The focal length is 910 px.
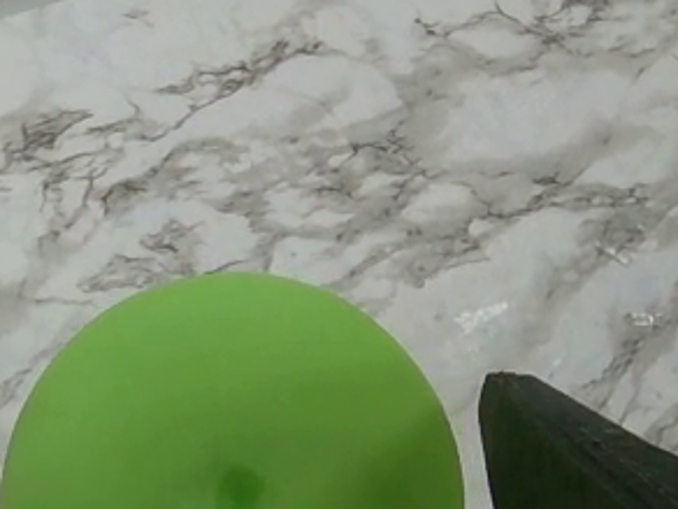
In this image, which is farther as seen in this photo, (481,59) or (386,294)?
(481,59)

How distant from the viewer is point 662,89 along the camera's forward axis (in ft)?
1.923

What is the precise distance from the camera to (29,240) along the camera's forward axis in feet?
1.589

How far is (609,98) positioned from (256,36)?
220mm

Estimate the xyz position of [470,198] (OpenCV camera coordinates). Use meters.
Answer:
(0.076, -0.032, 0.542)

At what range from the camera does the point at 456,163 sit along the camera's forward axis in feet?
1.791

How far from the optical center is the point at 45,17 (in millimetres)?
518

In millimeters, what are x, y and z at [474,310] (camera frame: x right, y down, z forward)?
(76, 32, 526)

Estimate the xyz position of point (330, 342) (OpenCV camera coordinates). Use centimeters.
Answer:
(-0.2, 1.5, 15.4)

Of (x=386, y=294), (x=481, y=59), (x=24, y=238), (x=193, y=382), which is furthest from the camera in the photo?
(x=481, y=59)

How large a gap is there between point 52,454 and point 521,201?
0.439 metres

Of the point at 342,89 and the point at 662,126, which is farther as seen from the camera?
the point at 662,126

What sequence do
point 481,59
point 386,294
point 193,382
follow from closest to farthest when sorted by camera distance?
1. point 193,382
2. point 386,294
3. point 481,59

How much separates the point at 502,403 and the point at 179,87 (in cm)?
42.0

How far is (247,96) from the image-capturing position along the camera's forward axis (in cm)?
53.0

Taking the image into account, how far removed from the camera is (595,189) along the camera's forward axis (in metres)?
0.560

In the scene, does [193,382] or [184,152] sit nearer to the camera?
[193,382]

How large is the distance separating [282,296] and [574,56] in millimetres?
470

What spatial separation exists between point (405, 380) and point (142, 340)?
45mm

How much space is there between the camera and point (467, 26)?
0.570m

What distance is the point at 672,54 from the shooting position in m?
0.594

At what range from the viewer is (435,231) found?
0.533m

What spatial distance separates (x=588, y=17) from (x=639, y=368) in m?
0.221
